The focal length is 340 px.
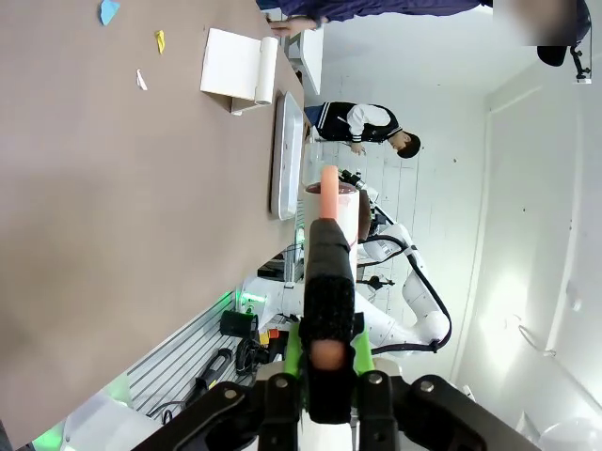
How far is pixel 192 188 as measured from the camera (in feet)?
1.51

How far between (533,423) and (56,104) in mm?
2922

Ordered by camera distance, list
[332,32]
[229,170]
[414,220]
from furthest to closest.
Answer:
[414,220], [332,32], [229,170]

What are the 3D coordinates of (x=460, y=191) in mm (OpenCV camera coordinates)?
(1871, -464, 3707)

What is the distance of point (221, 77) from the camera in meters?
0.45

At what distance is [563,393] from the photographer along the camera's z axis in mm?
1573

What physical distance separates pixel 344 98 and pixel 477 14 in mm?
2185

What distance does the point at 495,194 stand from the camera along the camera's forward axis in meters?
3.28

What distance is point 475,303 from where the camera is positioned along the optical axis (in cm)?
359.6

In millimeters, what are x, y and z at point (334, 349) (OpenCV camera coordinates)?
(11, 41, 114)

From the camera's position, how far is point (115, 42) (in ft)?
0.83

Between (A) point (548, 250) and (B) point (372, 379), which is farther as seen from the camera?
(A) point (548, 250)

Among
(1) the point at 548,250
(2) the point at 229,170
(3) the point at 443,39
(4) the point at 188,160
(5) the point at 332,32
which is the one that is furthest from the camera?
(5) the point at 332,32

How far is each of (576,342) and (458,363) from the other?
2.40 meters

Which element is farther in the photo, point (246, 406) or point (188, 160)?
point (188, 160)

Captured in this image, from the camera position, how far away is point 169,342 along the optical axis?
685 mm

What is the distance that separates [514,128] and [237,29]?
3.18 meters

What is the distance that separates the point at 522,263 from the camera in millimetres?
2545

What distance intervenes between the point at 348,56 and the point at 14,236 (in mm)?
3730

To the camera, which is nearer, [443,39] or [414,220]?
[443,39]

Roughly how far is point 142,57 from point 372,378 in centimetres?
35.9

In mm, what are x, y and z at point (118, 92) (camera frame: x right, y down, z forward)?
(-175, -132, 275)

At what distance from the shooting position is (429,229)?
3.86 m
